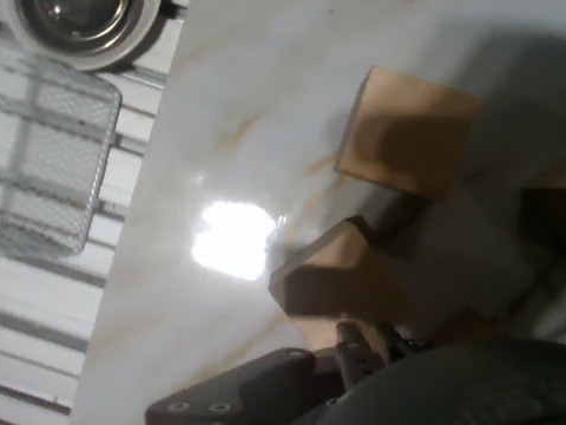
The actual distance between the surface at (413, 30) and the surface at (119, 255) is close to 241 mm.
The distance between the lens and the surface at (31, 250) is 356 mm.
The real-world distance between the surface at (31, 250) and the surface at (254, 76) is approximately 189 mm.
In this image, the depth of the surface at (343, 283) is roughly 294 mm.
